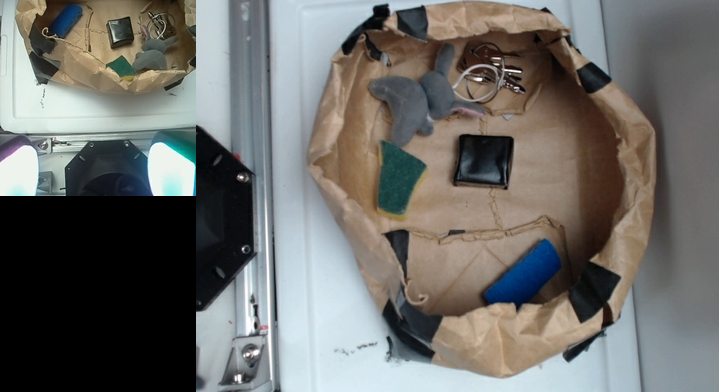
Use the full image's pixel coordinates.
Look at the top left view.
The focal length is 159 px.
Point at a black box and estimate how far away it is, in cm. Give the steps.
Location: (120, 31)
Edge pixels: (117, 19), (123, 46)
Apparent size = √((123 - 117)² + (46 - 19)²) = 28 px
True size ≈ 4.9 cm
Depth = focal length · true size / apparent size = 159 · 4.9 / 28 = 27.8 cm
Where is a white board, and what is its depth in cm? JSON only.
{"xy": [109, 104], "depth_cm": 29.0}
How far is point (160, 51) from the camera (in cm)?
26.0
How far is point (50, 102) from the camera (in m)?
0.294
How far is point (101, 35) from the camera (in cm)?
30.6
